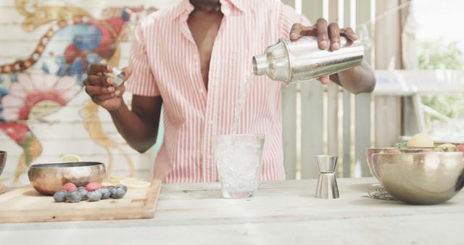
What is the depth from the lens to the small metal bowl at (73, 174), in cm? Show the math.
Edges: (28, 180), (105, 174)
True size parallel to the image plane ≈ 18.1 cm
Size in pixels = √((105 - 28)² + (180 - 174)²) = 77 px
Focal length ≈ 470 px
Distance from the camera = focal length · true size / size in pixels = 470 · 18.1 / 77 = 110.5 cm
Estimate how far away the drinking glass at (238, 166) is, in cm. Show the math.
Edges: (238, 134), (238, 198)
True size parallel to the image plane ≈ 15.2 cm
Size in pixels = 198 - 134 = 64 px
Distance from the camera = focal length · true size / size in pixels = 470 · 15.2 / 64 = 111.6 cm
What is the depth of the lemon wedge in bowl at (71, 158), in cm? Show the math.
Edges: (60, 160), (82, 159)
True size parallel to the image plane ≈ 6.7 cm
Size in pixels = √((82 - 60)² + (160 - 159)²) = 22 px
Distance from the camera = focal length · true size / size in pixels = 470 · 6.7 / 22 = 143.1 cm
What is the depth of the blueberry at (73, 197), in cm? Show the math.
Edges: (65, 196), (81, 196)
True size parallel to the image plane ≈ 3.3 cm
Size in pixels = 81 - 65 = 16 px
Distance from the camera = focal length · true size / size in pixels = 470 · 3.3 / 16 = 96.9 cm
